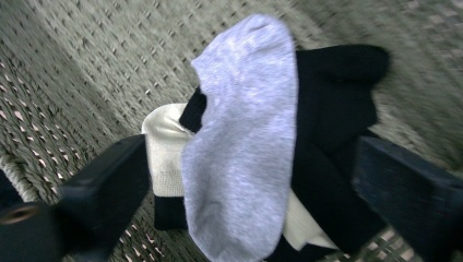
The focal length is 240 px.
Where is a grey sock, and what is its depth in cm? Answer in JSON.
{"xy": [237, 155], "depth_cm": 14.7}
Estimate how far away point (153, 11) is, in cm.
19.0
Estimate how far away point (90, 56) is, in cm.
20.1
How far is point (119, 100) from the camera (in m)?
0.199
